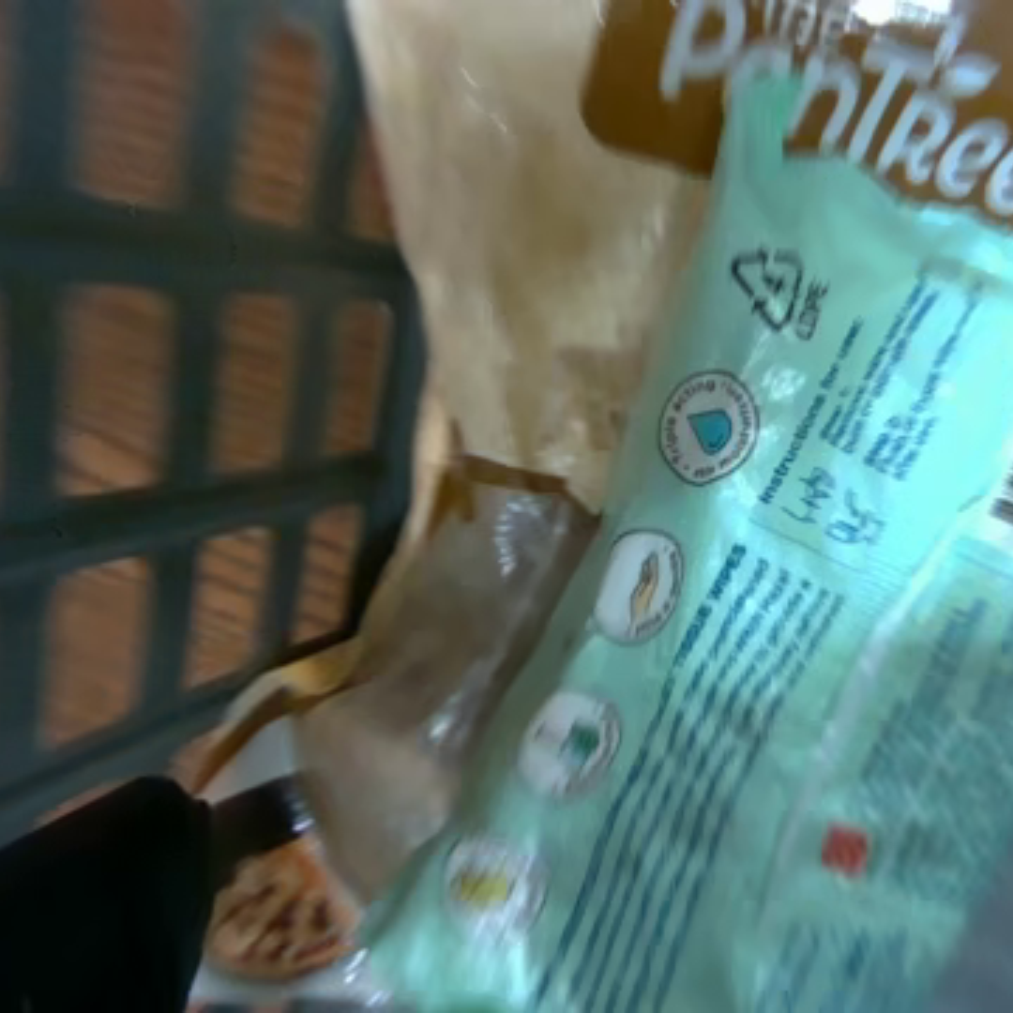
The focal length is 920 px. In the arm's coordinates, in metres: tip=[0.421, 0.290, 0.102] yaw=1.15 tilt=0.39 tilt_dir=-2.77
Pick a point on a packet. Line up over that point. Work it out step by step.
Packet: pixel (789, 707)
Going straight down, the gripper lands at: (679, 755)
Gap right in the picture: about 0.013 m
Gap up in the picture: about 0.005 m
Picture right, in the arm's axes = (cos(yaw), sin(yaw)) = (cos(1.15), sin(1.15)) = (0.408, 0.913)
Picture up, in the arm's axes = (-sin(yaw), cos(yaw)) = (-0.913, 0.408)
Move = gap right * picture right + gap up * picture up = 0.013 * (0.408, 0.913) + 0.005 * (-0.913, 0.408) = (0.001, 0.014) m
Goal = tip + move = (0.421, 0.290) + (0.001, 0.014) = (0.422, 0.304) m
Distance to move = sqrt(0.001^2 + 0.014^2) = 0.014 m
Lined up before the move (within 0.02 m)? 0.014 < 0.02, so yes
